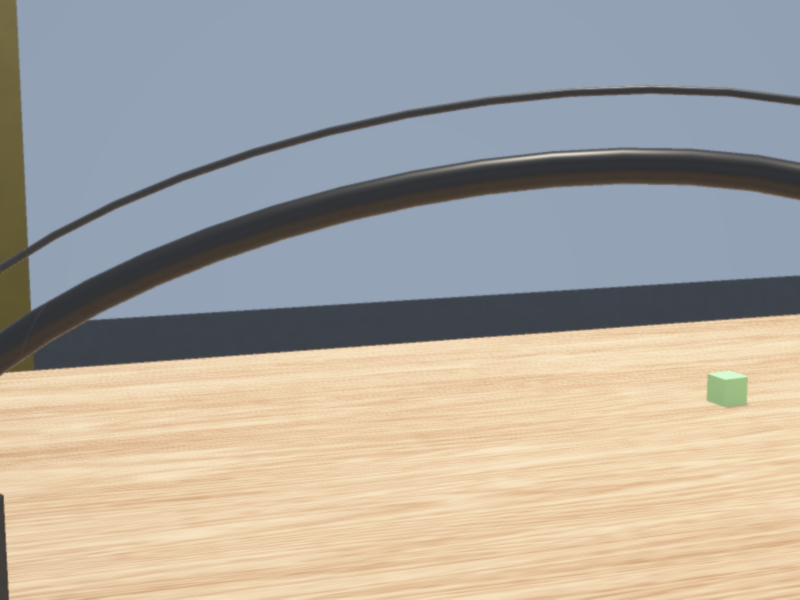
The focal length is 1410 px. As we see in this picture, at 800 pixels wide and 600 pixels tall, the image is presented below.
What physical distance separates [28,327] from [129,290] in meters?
0.04

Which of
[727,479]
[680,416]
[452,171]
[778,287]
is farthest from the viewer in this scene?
[778,287]

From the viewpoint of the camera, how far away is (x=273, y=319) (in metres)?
4.91

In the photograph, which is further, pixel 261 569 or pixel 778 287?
pixel 778 287

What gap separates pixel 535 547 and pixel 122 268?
243 millimetres

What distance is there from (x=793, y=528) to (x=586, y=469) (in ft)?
0.41

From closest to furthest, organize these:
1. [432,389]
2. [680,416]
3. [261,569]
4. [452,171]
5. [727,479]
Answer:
[452,171], [261,569], [727,479], [680,416], [432,389]

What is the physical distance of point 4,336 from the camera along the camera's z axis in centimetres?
48.6

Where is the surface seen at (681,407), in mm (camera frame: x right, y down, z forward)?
(174, 66, 874)

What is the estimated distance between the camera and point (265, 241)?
489 millimetres

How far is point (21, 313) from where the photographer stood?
94.35 inches

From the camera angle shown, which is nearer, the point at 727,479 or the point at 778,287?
the point at 727,479

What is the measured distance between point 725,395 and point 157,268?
485 mm

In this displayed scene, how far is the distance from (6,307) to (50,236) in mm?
1926

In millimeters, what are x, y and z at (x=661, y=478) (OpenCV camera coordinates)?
(135, 92, 730)

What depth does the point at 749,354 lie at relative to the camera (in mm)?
1024

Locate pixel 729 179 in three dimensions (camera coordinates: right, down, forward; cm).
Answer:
(11.1, -4.1, 47.7)

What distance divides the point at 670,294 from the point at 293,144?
498.1 centimetres

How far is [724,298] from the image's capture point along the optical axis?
5.31 meters

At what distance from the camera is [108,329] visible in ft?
15.53

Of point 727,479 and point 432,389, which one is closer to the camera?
point 727,479

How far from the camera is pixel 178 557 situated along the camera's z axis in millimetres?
618

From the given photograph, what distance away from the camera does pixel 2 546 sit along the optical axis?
537 mm
